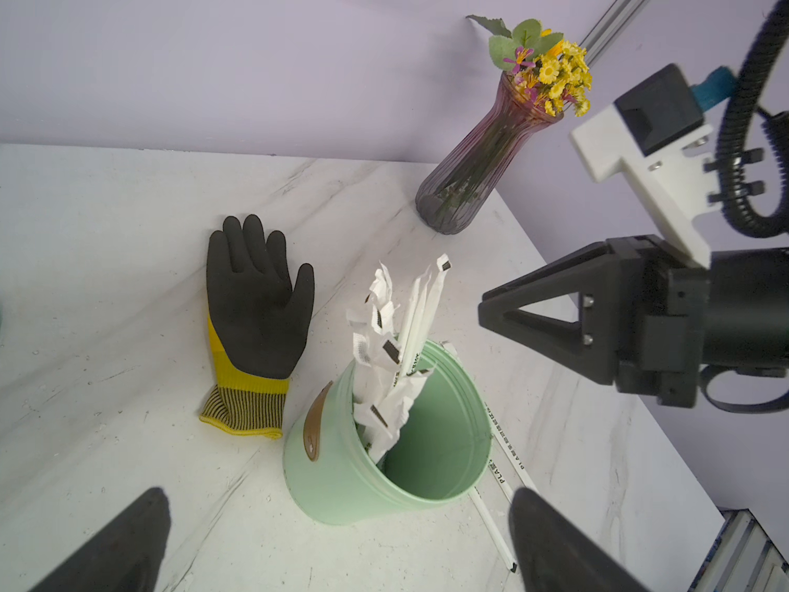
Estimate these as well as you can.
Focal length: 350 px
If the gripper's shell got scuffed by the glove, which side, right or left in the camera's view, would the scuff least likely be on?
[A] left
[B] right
B
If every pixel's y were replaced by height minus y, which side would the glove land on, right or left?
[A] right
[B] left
B
